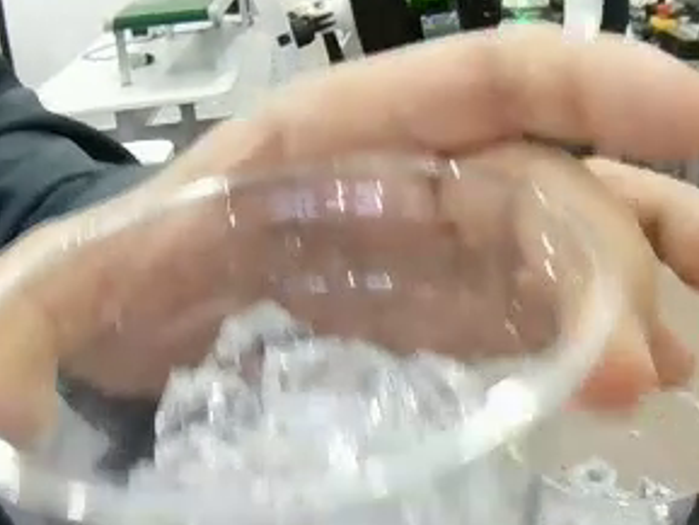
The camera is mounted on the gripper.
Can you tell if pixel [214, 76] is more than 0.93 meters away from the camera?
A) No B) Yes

B

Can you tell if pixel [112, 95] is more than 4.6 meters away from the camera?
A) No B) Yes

A

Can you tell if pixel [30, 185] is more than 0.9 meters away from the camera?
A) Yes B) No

B

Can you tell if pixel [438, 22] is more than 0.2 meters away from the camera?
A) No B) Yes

B

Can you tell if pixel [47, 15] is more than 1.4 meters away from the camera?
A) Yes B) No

A

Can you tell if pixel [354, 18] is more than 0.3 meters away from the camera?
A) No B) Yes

B

